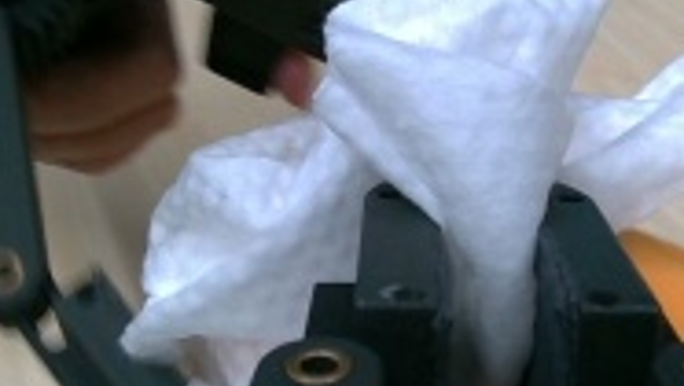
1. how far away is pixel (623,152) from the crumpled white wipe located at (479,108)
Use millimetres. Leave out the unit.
26
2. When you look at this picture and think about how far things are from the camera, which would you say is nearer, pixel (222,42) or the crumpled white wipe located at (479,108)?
crumpled white wipe located at (479,108)
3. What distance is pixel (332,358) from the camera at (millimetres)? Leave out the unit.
68
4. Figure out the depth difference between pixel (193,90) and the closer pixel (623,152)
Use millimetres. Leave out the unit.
221
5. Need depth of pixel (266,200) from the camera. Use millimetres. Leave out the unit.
88
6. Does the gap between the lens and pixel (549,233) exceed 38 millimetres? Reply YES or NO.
YES
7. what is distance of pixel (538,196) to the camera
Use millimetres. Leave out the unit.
86
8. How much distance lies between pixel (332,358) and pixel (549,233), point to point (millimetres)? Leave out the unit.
30
